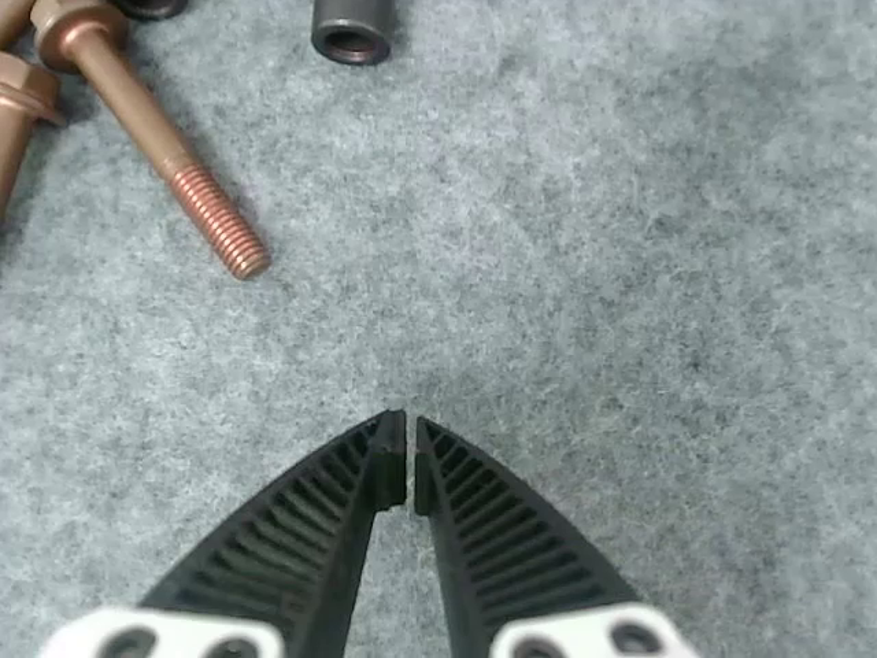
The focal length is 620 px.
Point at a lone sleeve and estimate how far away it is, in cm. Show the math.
Pixel: (352, 28)
Opposite edges: (311, 32), (384, 32)
Apparent size = 384 - 311 = 73 px
Physical size ≈ 1.6 cm
Distance from the camera = focal length · physical size / apparent size = 620 · 1.6 / 73 = 13.6 cm
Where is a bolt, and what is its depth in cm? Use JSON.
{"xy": [150, 139], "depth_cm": 13.7}
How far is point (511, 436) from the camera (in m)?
0.139
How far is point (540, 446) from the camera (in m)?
0.139
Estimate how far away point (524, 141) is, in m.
0.146
